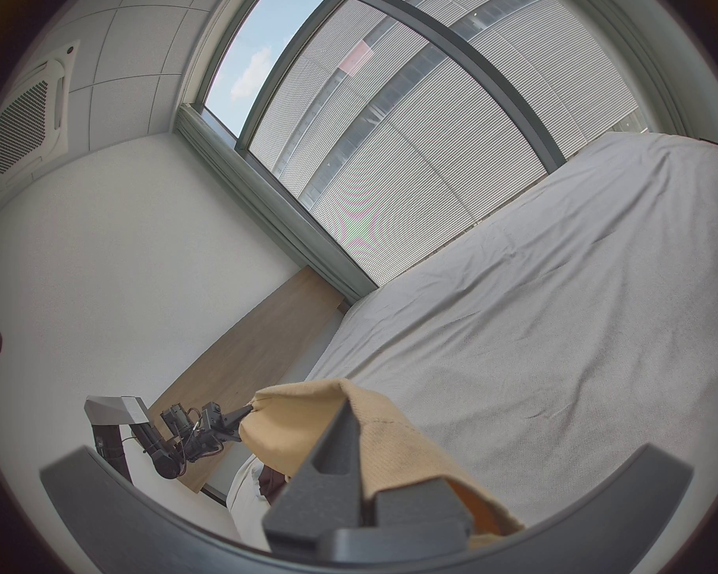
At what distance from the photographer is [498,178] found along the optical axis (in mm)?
884

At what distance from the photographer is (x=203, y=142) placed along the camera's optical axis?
1.241 m

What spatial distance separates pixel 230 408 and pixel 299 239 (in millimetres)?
1130

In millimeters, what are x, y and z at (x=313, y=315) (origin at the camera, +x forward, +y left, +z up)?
(1359, 304, -191)

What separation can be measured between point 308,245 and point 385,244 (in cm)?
54.4

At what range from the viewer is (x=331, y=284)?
1.543 meters

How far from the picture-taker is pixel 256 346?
103.4 centimetres

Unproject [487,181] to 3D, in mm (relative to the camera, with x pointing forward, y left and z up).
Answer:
(919, -698, 576)

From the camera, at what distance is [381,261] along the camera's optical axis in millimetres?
1432

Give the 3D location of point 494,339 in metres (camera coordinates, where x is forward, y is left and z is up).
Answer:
(0.364, -0.277, -0.108)

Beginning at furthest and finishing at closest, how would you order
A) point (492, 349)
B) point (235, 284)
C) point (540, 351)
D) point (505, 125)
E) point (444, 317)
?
point (235, 284), point (505, 125), point (444, 317), point (492, 349), point (540, 351)

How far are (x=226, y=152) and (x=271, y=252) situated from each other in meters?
0.884

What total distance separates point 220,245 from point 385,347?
128.8 cm

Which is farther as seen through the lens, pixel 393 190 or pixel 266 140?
pixel 266 140

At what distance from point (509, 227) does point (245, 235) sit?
163.9cm

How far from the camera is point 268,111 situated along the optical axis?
3.786 feet

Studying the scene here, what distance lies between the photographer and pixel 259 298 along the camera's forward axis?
126.7 centimetres

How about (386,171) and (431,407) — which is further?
(386,171)

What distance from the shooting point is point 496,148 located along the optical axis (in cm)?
81.1

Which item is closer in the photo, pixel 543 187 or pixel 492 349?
pixel 492 349

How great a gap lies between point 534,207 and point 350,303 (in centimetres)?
131.0

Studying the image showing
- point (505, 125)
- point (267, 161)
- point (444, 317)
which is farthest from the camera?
point (267, 161)

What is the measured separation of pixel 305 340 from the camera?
48.38 inches
